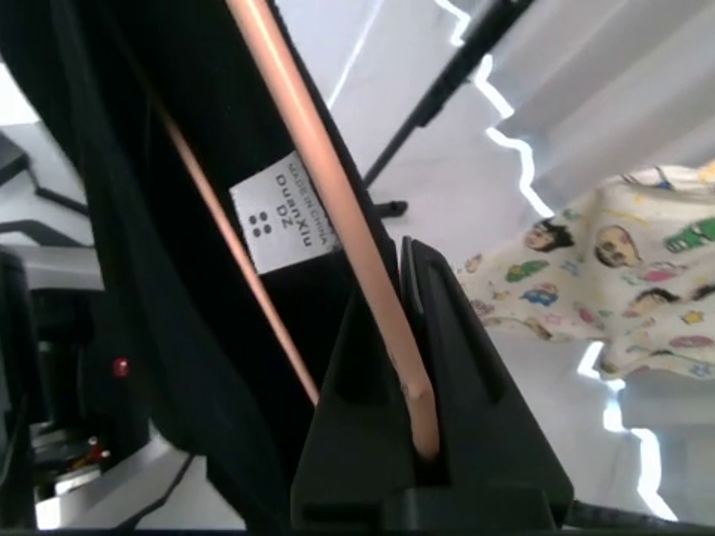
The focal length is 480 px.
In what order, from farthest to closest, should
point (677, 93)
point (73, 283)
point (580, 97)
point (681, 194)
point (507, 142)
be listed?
1. point (507, 142)
2. point (580, 97)
3. point (677, 93)
4. point (73, 283)
5. point (681, 194)

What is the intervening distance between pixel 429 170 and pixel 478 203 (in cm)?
18.1

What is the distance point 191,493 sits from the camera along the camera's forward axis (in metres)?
0.784

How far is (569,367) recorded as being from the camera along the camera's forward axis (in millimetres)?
1392

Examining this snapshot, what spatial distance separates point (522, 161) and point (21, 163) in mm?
1318

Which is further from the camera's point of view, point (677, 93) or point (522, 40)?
point (522, 40)

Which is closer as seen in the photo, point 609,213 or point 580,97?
point 609,213

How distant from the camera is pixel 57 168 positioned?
3.492 ft

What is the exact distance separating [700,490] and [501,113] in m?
1.163

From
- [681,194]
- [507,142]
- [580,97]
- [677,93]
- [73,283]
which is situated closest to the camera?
[681,194]

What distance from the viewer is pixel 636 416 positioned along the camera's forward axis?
4.190 ft

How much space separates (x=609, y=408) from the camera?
1346 mm

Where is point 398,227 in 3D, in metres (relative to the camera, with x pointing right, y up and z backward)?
(0.115, 0.116, -1.355)

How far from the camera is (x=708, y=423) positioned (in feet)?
3.649

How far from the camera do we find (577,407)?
135.8cm

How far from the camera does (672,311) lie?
0.538 meters

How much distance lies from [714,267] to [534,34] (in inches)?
44.67

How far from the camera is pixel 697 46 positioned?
0.976 m

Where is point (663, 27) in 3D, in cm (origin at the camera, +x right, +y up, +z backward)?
(66.7, 52.5, -103.1)

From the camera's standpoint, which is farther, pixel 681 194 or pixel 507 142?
pixel 507 142

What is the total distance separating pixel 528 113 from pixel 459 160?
238 millimetres

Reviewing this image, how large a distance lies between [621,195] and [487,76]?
50.62 inches

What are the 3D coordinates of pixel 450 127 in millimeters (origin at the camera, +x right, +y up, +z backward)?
(294, 446, -1520)
